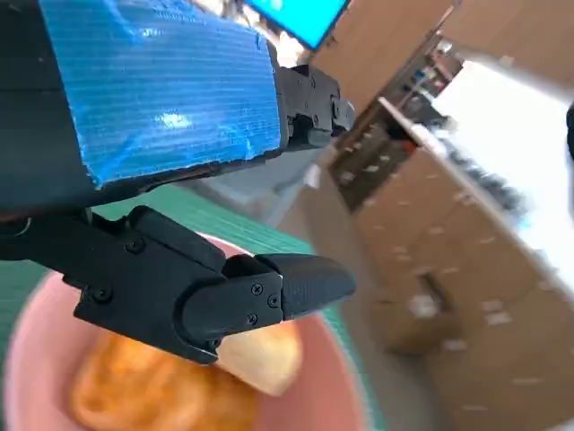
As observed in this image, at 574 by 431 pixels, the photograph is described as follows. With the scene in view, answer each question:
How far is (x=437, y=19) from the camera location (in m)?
3.439

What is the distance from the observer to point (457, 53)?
2.898m

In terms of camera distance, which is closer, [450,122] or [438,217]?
[438,217]

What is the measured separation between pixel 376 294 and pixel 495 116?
1661mm

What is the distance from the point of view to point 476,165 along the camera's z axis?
2.472 meters

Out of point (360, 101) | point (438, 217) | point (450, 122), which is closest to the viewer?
point (438, 217)

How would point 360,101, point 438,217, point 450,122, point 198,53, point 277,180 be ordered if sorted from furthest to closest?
1. point 360,101
2. point 450,122
3. point 438,217
4. point 277,180
5. point 198,53

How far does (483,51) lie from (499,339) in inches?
78.60

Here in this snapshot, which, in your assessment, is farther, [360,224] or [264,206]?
[360,224]

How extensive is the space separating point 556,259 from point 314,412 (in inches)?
77.60

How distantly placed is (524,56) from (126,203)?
2646 millimetres

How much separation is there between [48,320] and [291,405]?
161 mm

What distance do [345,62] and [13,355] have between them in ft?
13.624

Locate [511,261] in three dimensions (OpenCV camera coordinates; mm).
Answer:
(1094, 213, 1689)

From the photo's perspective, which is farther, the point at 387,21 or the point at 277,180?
the point at 387,21

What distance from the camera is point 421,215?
2.247m

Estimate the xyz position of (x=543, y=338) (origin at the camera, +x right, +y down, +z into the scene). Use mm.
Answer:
(1068, 501, 1440)

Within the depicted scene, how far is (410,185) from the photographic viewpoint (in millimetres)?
2434

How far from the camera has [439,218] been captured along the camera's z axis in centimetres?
213.3

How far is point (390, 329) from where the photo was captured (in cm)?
181.5

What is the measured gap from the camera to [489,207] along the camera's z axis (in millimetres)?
1910

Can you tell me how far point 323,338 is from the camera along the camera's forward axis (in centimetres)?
25.4

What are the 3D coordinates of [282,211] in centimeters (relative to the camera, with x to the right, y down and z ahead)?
(-1.2, -2.0, 110.8)
